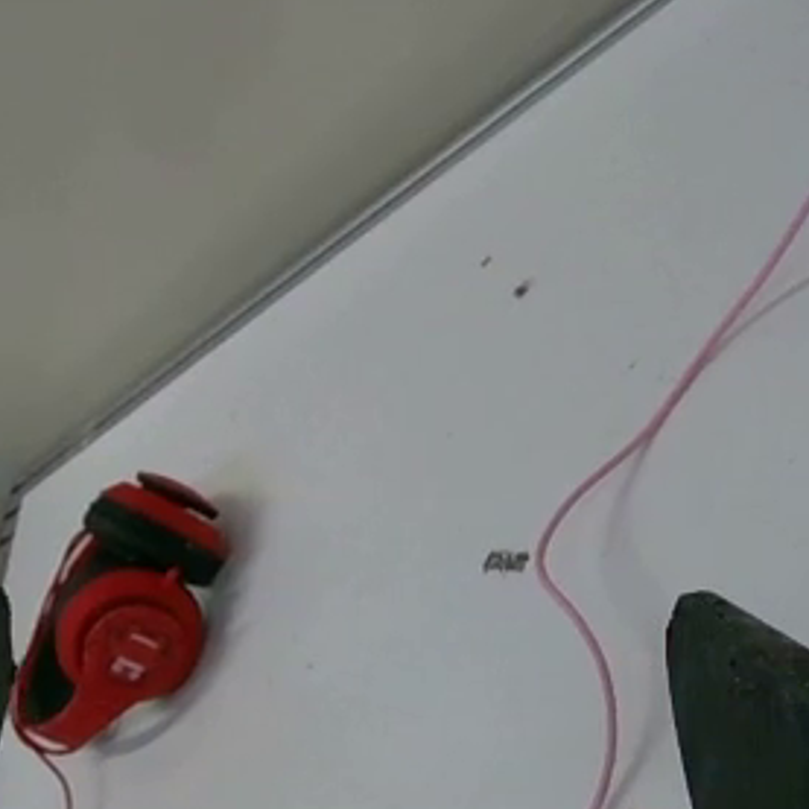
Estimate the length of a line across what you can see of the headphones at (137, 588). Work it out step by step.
Physical span ≈ 17.5 cm
Endpoints: (73, 750), (178, 487)
Apparent span = sqrt((178 - 73)^2 + (750 - 487)^2) = 283 px
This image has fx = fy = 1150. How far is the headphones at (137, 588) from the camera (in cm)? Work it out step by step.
Distance = focal length * physical span / apparent span = 1150 * 17.5 / 283 = 71.1 cm
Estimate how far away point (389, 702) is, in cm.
57.6
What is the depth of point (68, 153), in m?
0.800
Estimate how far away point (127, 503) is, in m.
0.704
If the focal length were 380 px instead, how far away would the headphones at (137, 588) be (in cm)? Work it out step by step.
Distance = focal length * physical span / apparent span = 380 * 17.5 / 283 = 23.5 cm
